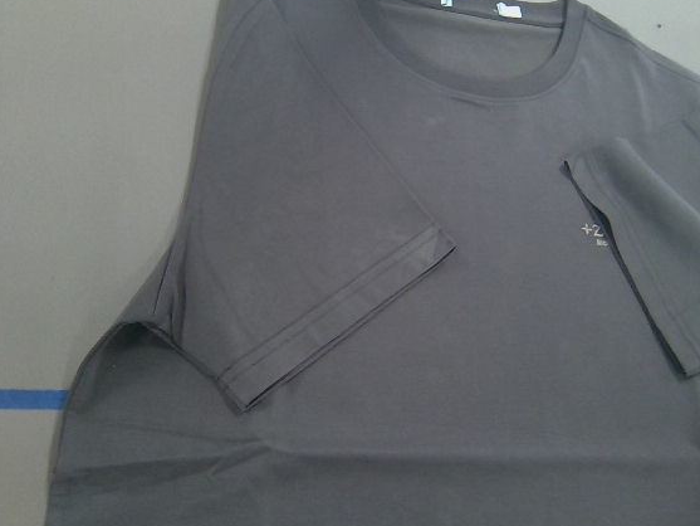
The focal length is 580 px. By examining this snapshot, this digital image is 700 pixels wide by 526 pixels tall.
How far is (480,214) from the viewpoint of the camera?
1.313 ft

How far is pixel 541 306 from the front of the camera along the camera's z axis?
15.18 inches

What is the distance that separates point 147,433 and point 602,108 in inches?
15.74

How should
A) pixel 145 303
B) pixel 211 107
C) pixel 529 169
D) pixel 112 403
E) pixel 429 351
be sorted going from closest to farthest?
1. pixel 112 403
2. pixel 145 303
3. pixel 429 351
4. pixel 211 107
5. pixel 529 169

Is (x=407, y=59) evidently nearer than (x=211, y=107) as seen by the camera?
No

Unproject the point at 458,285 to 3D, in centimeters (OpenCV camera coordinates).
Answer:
(7.0, 1.4, 37.8)

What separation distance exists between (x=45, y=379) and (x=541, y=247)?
31.5 cm

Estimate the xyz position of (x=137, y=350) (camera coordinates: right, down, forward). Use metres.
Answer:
(-0.117, 0.048, 0.323)

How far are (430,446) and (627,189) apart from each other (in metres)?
0.24

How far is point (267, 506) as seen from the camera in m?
0.31

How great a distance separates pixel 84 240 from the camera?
0.34m

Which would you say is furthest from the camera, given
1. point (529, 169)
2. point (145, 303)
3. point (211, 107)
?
point (529, 169)

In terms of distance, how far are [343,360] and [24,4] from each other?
30.8cm

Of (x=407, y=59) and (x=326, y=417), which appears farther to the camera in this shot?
(x=407, y=59)

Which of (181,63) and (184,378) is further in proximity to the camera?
(181,63)

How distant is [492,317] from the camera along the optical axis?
0.38 meters

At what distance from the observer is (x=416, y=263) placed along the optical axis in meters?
0.38

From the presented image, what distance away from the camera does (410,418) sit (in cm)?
34.1

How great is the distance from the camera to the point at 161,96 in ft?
1.25

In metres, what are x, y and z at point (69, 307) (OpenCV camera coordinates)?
(-0.155, 0.025, 0.325)

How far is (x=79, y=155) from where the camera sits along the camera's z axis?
355 millimetres

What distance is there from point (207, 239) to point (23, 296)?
0.10 m

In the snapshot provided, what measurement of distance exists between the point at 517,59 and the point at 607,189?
12.3cm
